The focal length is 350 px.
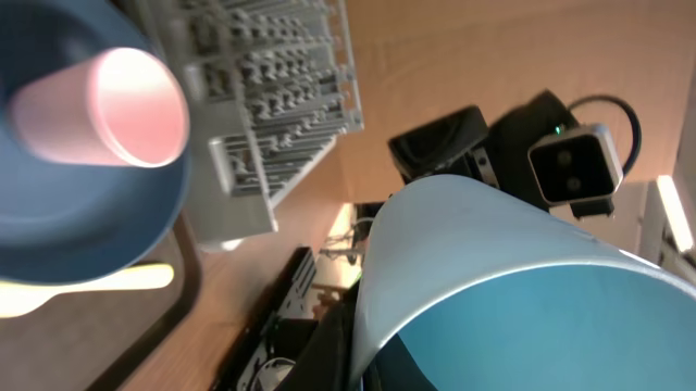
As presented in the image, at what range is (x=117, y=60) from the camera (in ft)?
0.697

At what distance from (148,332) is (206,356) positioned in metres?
0.093

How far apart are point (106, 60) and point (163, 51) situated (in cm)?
12.4

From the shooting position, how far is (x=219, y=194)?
0.365m

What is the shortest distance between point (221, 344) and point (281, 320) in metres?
0.099

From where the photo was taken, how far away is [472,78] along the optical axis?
0.798m

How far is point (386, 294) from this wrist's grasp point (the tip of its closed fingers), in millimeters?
21

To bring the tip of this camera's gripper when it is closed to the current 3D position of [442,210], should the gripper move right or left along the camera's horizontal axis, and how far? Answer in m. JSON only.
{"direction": "right", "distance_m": 0.029}

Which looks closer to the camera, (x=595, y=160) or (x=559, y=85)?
(x=595, y=160)

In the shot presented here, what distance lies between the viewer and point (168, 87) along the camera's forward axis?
0.828 feet

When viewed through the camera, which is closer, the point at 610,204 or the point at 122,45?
the point at 610,204

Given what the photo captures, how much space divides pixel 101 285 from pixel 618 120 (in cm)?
92.2

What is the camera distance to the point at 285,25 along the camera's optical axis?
23.77 inches

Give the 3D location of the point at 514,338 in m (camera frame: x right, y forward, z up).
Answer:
(0.058, 0.124, -0.050)

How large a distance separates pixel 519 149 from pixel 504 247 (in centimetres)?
22.5

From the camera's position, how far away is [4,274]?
187mm

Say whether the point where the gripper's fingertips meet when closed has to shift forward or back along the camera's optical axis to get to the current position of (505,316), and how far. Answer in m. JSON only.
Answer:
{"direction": "forward", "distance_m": 0.031}

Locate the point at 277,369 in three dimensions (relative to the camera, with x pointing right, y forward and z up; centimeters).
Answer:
(-9.8, 47.7, -23.5)

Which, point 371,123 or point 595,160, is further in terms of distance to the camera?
point 371,123

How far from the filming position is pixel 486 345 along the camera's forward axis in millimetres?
127

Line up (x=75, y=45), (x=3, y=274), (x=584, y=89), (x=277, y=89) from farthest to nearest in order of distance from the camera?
(x=584, y=89) → (x=277, y=89) → (x=75, y=45) → (x=3, y=274)

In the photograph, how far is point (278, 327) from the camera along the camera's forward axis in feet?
1.600

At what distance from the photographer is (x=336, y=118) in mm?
779

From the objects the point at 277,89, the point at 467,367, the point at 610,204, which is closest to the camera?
the point at 467,367

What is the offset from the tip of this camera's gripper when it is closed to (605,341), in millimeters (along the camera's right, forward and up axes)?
(78, 11, -10)

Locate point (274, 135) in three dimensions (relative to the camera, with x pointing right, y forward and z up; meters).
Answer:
(-0.121, 0.564, 0.098)
